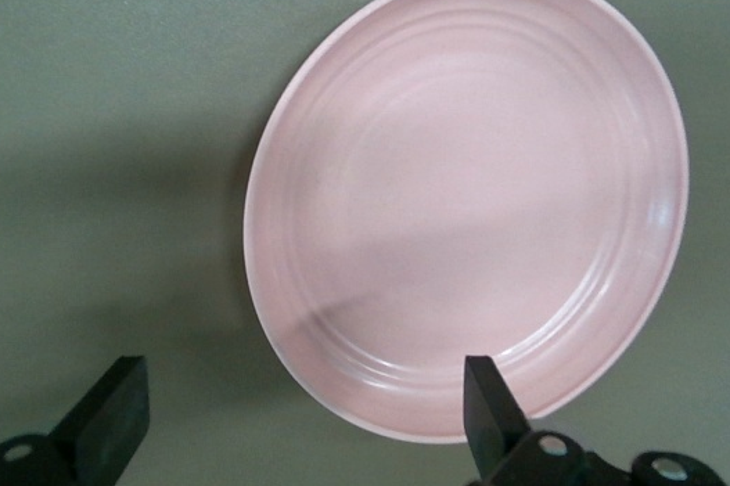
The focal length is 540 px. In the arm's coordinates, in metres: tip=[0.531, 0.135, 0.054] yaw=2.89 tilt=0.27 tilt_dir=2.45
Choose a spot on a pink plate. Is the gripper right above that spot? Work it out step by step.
Pink plate: pixel (475, 187)
Spot straight below the gripper: (285, 304)
Gap right in the image ≈ 0.089 m
Gap up in the image ≈ 0.035 m
Image right, in the arm's axes = (cos(yaw), sin(yaw)) = (cos(2.89), sin(2.89)) = (-0.969, 0.249)
Image up, in the arm's axes = (-sin(yaw), cos(yaw)) = (-0.249, -0.969)
Move = gap right · image right + gap up · image up = 0.089 · (-0.969, 0.249) + 0.035 · (-0.249, -0.969) = (-0.095, -0.012) m
Target = tip + move = (0.531, 0.135) + (-0.095, -0.012) = (0.436, 0.123) m
Distance to move = √((-0.095)² + (-0.012)²) = 0.096 m
Lined up (within 0.02 m)? 0.096 ≥ 0.02, so no
